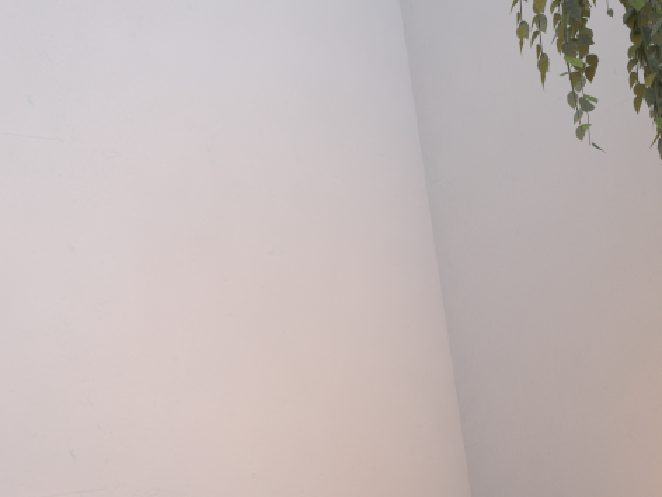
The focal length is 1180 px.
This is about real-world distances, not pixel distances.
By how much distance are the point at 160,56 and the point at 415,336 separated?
1115mm

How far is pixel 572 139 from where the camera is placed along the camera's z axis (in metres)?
3.50

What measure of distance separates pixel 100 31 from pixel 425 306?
1.26 meters

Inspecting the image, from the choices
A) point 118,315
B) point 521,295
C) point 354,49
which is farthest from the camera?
point 354,49

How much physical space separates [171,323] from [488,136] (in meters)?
1.18

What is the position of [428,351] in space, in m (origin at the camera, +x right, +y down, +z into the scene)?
(0.31, 0.33, 3.78)

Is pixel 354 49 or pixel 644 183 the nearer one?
pixel 644 183

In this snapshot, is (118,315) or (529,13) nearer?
(118,315)

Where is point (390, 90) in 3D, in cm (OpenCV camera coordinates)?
(19, -51, 398)

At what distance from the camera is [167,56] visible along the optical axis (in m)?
3.45

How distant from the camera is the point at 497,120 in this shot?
3.74 meters

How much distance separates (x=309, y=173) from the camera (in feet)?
12.0

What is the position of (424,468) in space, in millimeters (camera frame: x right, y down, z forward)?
(291, 680, 3641)

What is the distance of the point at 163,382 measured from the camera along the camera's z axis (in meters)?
3.16

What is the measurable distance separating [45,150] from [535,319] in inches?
56.9

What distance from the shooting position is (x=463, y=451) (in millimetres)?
3766

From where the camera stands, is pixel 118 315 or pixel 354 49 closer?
pixel 118 315

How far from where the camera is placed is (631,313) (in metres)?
3.29

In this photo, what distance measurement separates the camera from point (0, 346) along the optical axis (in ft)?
9.59

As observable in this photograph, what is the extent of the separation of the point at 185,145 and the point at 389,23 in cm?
98

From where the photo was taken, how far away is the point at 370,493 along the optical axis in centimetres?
348

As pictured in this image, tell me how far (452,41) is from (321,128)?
0.54 meters

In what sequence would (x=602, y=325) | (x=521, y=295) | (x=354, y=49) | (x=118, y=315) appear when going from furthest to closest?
(x=354, y=49)
(x=521, y=295)
(x=602, y=325)
(x=118, y=315)
